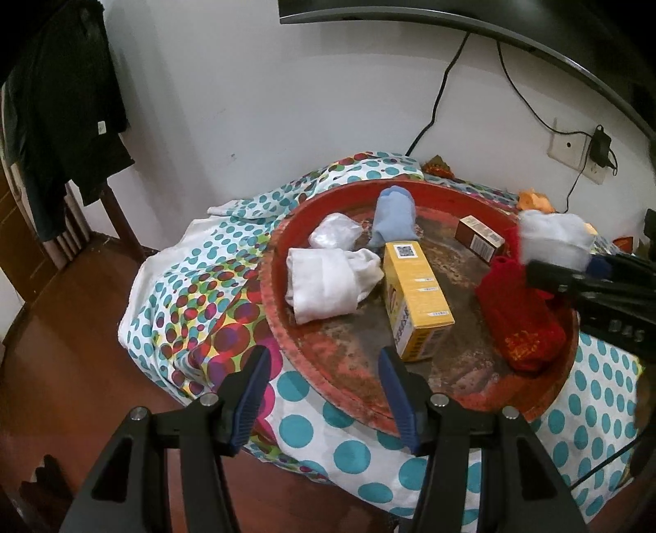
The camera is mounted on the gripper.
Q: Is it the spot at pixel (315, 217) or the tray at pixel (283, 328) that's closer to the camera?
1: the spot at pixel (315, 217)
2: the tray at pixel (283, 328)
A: 2: the tray at pixel (283, 328)
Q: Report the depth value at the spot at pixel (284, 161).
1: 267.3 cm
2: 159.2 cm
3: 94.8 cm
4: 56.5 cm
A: 4: 56.5 cm
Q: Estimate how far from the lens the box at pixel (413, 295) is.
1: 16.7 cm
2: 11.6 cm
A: 1: 16.7 cm
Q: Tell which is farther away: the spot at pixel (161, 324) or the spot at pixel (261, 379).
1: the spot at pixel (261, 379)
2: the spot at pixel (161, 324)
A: 2: the spot at pixel (161, 324)
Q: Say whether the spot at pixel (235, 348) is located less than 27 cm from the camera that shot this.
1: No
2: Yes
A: 2: Yes
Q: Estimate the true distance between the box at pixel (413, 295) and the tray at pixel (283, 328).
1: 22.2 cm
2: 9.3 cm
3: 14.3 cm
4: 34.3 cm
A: 2: 9.3 cm
